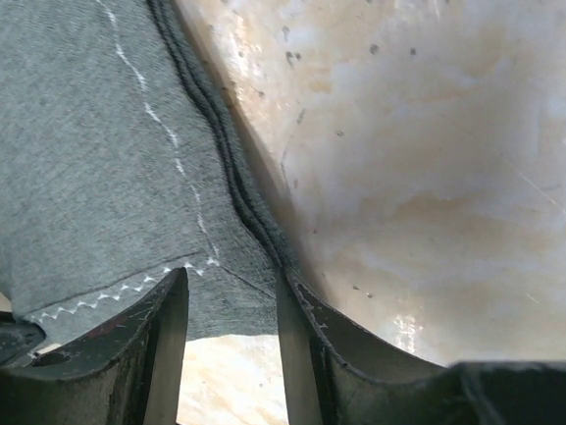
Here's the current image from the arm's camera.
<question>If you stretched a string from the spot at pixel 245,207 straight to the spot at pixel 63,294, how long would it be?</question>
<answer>0.161 metres.</answer>
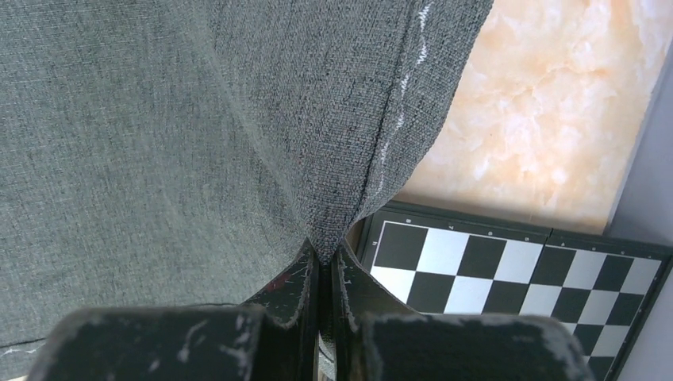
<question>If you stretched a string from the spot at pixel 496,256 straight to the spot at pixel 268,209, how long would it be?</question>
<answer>0.186 metres.</answer>
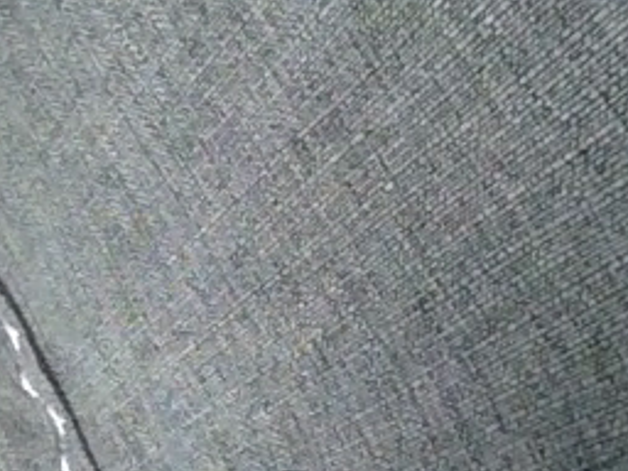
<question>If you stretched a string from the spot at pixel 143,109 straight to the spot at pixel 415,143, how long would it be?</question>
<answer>0.058 metres.</answer>
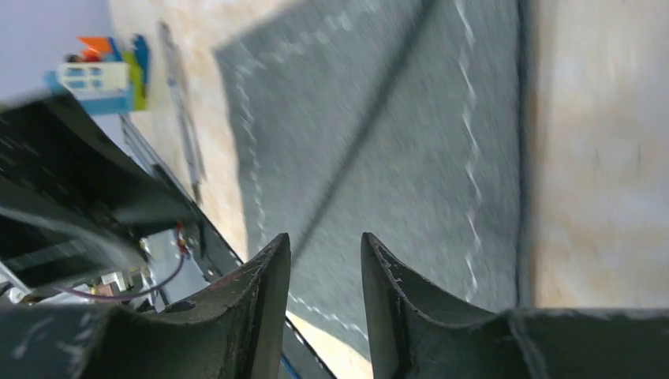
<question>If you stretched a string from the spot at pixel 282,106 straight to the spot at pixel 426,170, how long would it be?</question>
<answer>0.132 metres.</answer>
